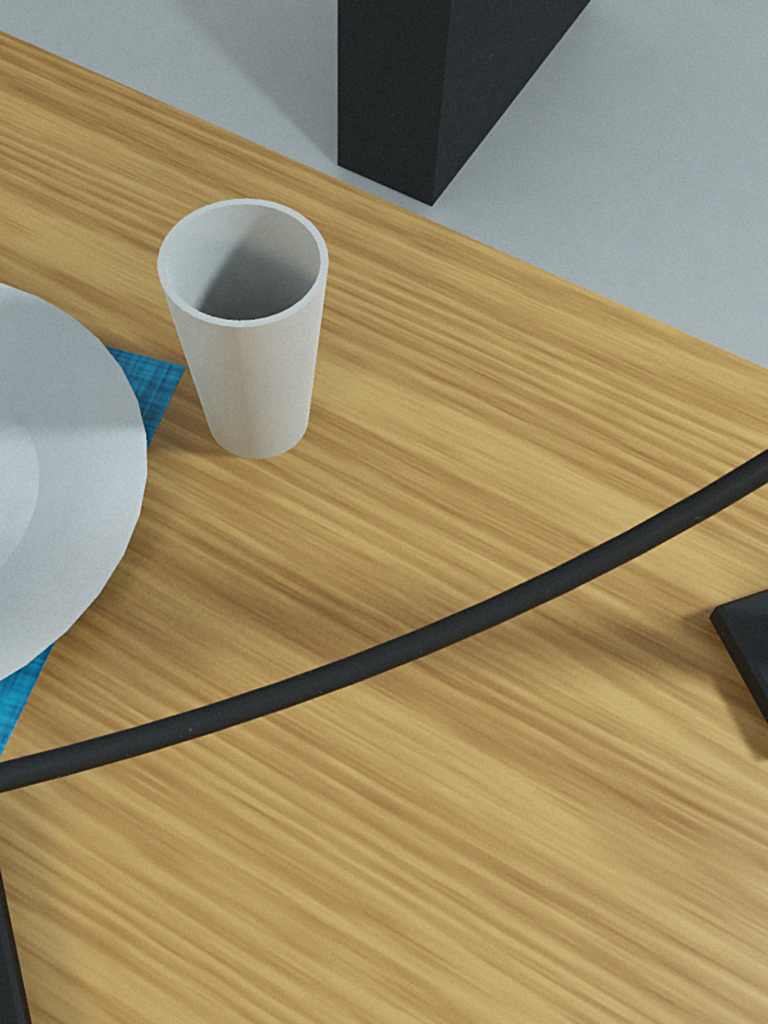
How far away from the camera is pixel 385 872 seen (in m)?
0.452

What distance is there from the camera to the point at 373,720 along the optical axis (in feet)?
1.582

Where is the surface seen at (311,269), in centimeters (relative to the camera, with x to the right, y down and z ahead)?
(-2.9, -9.8, 48.7)

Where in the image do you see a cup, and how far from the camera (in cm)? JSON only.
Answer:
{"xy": [243, 283], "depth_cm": 51.5}

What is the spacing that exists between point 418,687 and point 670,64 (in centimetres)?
162.1

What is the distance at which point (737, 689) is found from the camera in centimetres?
49.4

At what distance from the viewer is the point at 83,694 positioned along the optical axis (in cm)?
48.4

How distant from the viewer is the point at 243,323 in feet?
1.475

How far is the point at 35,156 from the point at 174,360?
0.159 m

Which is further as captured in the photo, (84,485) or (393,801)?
(84,485)

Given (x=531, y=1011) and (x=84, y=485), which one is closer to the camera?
(x=531, y=1011)

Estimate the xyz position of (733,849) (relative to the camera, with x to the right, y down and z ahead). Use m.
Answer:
(0.134, 0.129, 0.460)

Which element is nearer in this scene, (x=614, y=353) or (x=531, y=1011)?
(x=531, y=1011)

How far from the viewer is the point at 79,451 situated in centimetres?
53.0

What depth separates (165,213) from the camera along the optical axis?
61.9 cm

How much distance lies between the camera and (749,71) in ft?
6.080

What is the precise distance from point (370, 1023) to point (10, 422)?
0.985ft

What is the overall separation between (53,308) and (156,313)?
50 mm
